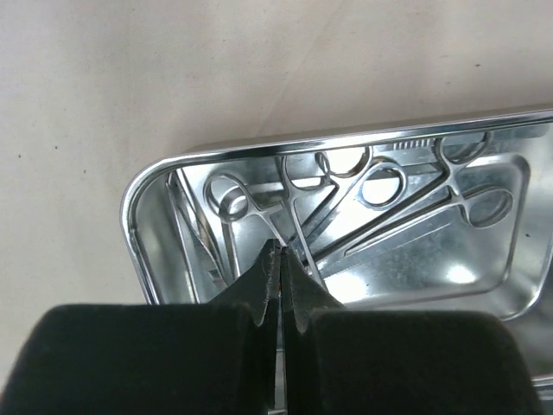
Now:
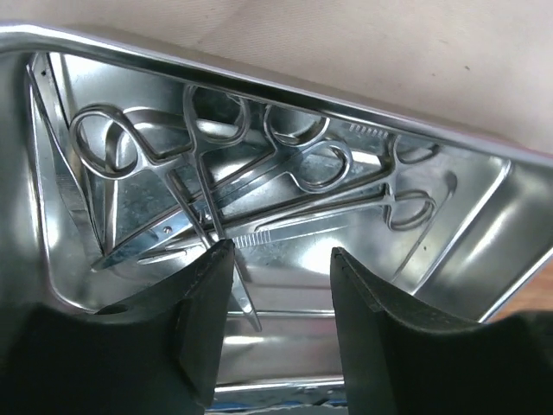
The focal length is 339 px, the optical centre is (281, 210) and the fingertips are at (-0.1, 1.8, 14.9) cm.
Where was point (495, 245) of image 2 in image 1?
out of view
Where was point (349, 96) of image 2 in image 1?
[381, 125]
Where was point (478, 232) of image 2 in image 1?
out of view
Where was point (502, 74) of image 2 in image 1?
[515, 56]
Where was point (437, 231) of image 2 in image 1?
[531, 215]
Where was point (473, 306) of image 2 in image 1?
out of view
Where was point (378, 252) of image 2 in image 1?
[475, 250]
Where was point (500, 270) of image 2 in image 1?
out of view
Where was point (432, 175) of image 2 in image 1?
[494, 163]
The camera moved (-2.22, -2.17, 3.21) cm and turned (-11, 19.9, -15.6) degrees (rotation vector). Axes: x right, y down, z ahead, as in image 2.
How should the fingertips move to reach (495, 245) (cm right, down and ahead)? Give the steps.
Same point in image 1: out of view, so can't triangulate
Depth ≈ 19.6 cm
Right of the camera = (x − centre x) × depth / focal length = (495 − 281) × 19.6 / 339 = 12.4 cm
Down from the camera = (y − centre y) × depth / focal length = (245 − 210) × 19.6 / 339 = 2.0 cm
From the fingertips = (right, down, depth) − fingertips = (12.4, 2.0, 19.6) − (-0.1, 1.8, 14.9) = (12.5, 0.2, 4.7) cm
Between the fingers? no
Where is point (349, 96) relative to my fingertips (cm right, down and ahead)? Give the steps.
Same point in image 1: (381, 125)
Lens distortion: small
With the camera's turn undone = (381, 125) rotated by (11, -19.9, 15.6) degrees = (292, 73)
Disparity in x = 292 − 349 = -57 px
Pixels from centre = 292 − 281 = 11 px
Depth = (focal length × move right − pixels from centre × move ahead) / disparity = (339 × (-2.22) − 11 × 3.21) / (-57) = (-752.58 − 35.31) / (-57) = -787.89 / (-57) = 13.8 cm
Right of the camera = (x − centre x) × depth / focal length = (349 − 281) × 13.8 / 339 = 2.8 cm
Down from the camera = (y − centre y) × depth / focal length = (96 − 210) × 13.8 / 339 = -4.6 cm
From the fingertips = (right, down, depth) − fingertips = (2.8, -4.6, 13.8) − (-0.1, 1.8, 14.9) = (2.9, -6.4, -1.1) cm
Between the fingers? no
